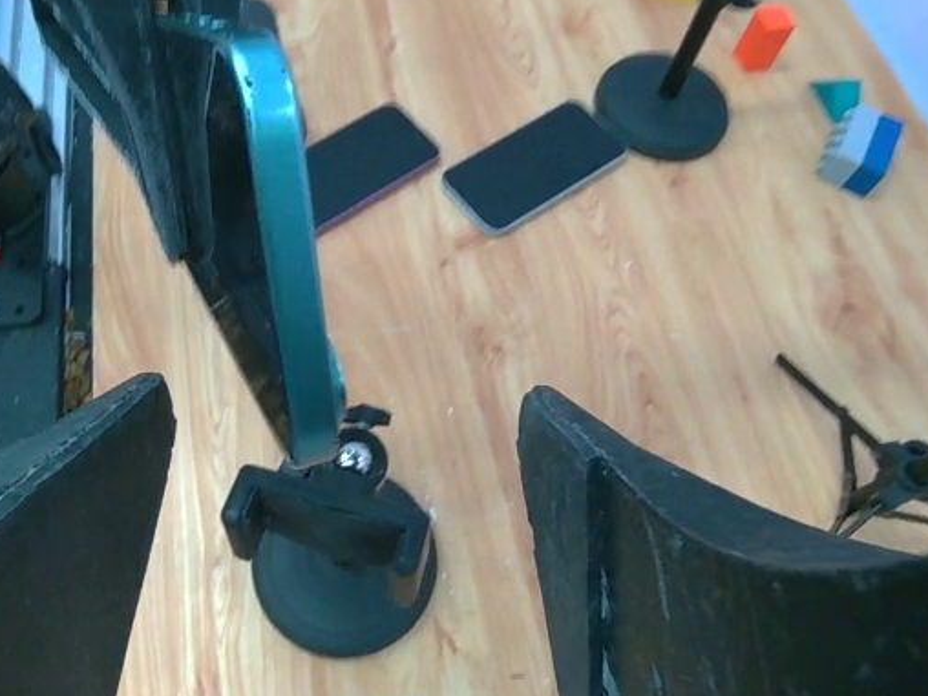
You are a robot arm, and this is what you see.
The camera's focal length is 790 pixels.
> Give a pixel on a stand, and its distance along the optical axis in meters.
338,552, 0.293 meters
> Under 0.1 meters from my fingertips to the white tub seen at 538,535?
I can't spot any white tub.
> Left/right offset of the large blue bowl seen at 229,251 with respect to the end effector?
No large blue bowl in view, so I can't say.
